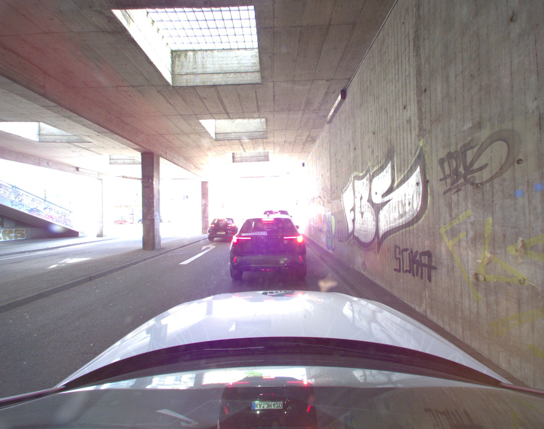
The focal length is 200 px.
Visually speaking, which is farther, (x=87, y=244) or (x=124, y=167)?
(x=124, y=167)

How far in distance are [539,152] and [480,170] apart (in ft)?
1.50

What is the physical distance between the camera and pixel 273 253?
439 cm

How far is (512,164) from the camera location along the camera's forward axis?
176 cm

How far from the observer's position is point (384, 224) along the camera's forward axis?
151 inches

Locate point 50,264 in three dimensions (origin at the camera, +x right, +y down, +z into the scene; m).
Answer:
(-7.31, 1.65, 6.59)

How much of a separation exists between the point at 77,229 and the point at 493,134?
2189cm

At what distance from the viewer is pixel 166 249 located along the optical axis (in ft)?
28.6

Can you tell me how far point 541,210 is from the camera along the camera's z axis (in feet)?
5.16

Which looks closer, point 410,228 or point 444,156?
point 444,156

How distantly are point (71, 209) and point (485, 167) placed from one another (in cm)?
2404

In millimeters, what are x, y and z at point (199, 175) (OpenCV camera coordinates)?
(-5186, -2531, 13800)

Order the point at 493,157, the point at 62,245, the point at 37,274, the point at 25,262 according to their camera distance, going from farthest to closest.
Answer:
the point at 62,245
the point at 25,262
the point at 37,274
the point at 493,157

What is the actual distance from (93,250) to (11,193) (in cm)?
737

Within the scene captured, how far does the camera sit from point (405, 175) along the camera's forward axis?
10.4 ft

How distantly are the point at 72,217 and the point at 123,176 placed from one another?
4479 mm

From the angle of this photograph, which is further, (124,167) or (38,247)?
(124,167)

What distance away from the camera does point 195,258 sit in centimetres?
725

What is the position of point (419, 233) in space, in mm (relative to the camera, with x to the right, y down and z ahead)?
(2047, 289, 2906)

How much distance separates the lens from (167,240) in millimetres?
12406

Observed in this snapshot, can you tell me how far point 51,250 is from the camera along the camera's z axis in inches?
408

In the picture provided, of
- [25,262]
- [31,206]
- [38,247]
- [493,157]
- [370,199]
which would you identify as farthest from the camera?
[31,206]

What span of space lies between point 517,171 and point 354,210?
3.50 meters
